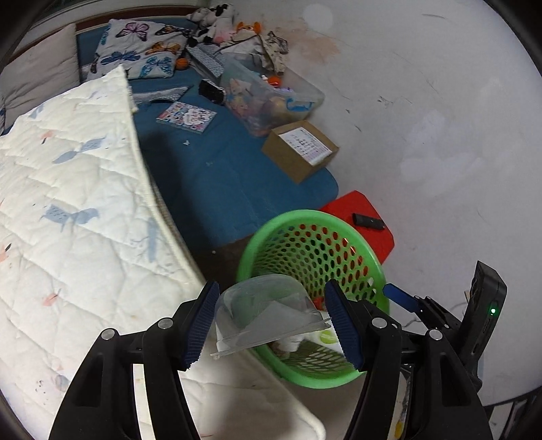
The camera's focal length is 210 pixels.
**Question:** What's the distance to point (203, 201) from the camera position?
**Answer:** Close to 57.8 cm.

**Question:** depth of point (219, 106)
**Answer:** I'd estimate 82.0 cm.

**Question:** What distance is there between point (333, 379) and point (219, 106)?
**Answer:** roughly 103.0 cm

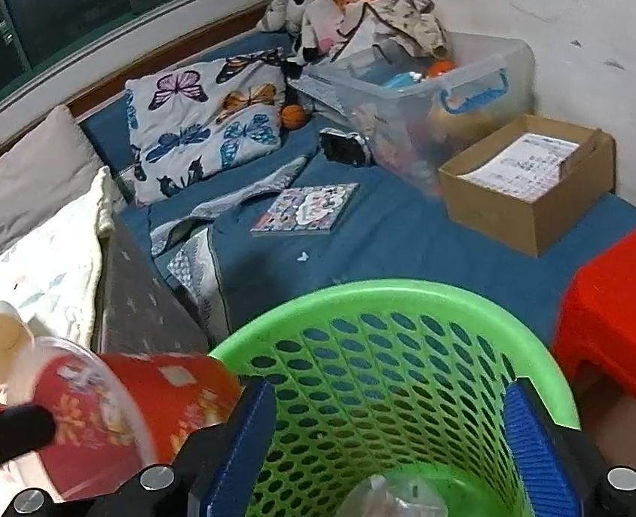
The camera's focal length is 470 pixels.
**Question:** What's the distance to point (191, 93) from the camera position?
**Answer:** Close to 152.4 cm.

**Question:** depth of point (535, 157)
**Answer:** I'd estimate 77.1 cm.

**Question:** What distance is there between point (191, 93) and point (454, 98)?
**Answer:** roughly 106.8 cm

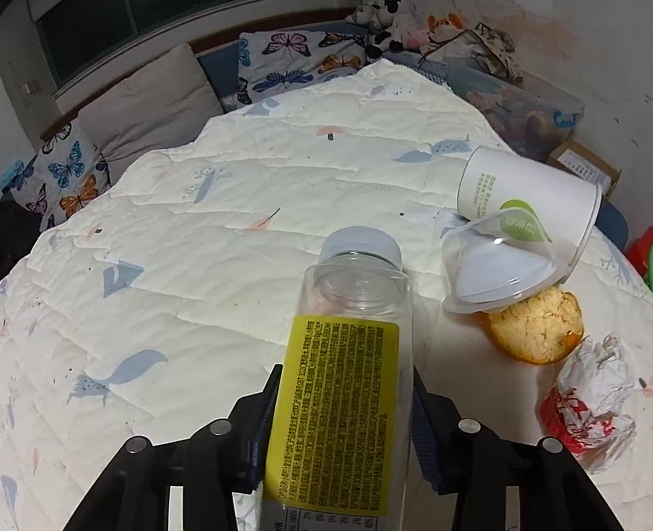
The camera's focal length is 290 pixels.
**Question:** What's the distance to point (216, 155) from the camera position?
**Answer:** Close to 29.4 cm.

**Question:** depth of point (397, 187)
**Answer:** I'd estimate 21.9 cm.

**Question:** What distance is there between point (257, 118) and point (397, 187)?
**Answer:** roughly 20.8 cm

